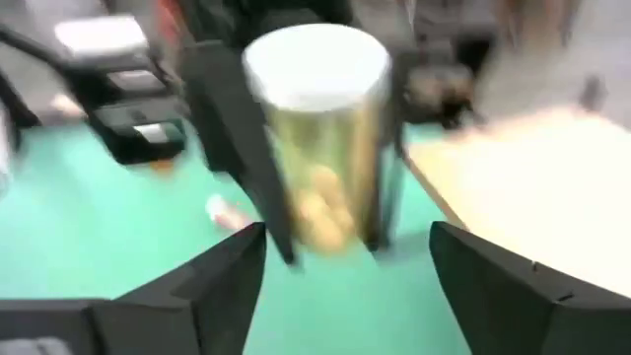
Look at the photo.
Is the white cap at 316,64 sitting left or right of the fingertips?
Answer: Left
